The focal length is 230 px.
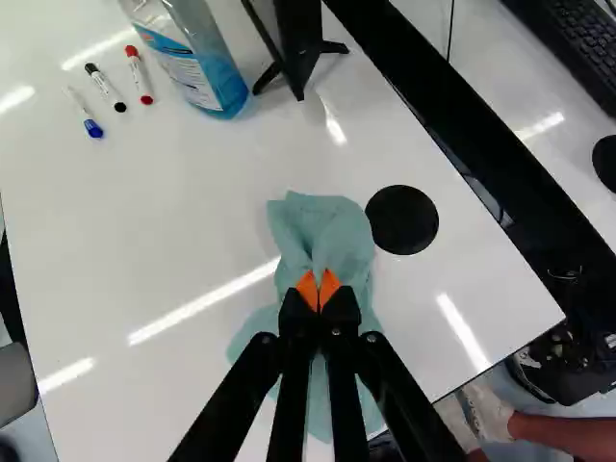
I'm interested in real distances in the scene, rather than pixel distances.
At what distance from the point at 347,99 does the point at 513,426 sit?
1.24 m

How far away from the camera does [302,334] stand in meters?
0.12

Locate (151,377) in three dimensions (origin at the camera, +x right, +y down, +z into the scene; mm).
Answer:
(-193, 160, 263)

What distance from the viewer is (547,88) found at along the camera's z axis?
0.30 meters

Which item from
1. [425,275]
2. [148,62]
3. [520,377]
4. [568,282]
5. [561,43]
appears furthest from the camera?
[520,377]

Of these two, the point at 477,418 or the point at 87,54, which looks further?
the point at 477,418

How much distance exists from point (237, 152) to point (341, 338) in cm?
29.1

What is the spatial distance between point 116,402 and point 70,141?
382 millimetres

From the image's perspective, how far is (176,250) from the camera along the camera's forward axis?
0.969 ft

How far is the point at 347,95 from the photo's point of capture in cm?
32.7

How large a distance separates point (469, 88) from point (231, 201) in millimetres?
360

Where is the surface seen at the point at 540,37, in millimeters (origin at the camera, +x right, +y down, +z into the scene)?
(328, -298, 318)

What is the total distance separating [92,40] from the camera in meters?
0.39

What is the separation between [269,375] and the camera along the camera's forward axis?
0.12m

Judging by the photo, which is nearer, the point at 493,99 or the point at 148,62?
the point at 493,99

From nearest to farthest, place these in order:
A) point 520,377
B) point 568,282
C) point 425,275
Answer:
point 425,275
point 568,282
point 520,377

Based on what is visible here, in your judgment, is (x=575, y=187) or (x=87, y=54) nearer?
(x=575, y=187)

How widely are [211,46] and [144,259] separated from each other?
263 millimetres

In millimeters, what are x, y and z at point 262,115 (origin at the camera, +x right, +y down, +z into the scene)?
(-79, -181, 330)

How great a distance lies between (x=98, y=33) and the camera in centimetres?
38.7

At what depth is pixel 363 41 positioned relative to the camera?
0.39m

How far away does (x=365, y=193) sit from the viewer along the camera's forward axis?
0.969ft

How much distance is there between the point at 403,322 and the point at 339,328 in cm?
16.1
